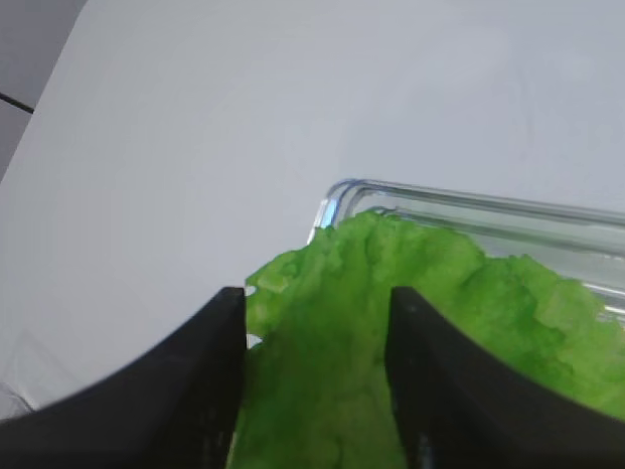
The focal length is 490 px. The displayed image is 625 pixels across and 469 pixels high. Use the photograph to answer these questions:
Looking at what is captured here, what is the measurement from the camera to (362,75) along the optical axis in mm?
279

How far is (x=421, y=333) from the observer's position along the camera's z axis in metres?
0.092

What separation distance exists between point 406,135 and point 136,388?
20.3 cm

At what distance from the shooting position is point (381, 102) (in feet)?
0.868

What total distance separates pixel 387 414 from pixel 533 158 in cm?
13.8

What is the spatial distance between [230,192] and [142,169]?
0.114m

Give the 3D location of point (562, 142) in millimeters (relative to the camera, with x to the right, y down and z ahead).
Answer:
(102, -38, 200)

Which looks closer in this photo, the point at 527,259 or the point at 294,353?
the point at 294,353

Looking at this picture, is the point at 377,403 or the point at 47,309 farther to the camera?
the point at 47,309

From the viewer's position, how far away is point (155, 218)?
1.172 ft

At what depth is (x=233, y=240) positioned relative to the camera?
11.81 inches

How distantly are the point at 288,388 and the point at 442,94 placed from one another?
17.9cm

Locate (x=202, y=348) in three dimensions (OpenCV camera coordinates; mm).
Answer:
(-19, 20, 87)

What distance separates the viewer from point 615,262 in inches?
5.63

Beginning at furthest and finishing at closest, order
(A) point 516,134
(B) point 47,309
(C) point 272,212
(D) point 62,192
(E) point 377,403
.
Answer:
(D) point 62,192 → (B) point 47,309 → (C) point 272,212 → (A) point 516,134 → (E) point 377,403

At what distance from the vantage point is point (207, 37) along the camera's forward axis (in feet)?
1.304

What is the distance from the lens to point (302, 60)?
12.46 inches

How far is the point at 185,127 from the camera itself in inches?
14.70

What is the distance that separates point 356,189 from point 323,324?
0.176ft

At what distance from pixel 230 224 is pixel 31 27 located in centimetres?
73.6

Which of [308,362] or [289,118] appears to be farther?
[289,118]

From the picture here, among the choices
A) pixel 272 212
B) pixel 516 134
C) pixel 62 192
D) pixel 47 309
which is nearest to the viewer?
pixel 516 134

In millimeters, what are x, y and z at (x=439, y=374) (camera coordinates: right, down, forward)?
(20, 22, 78)
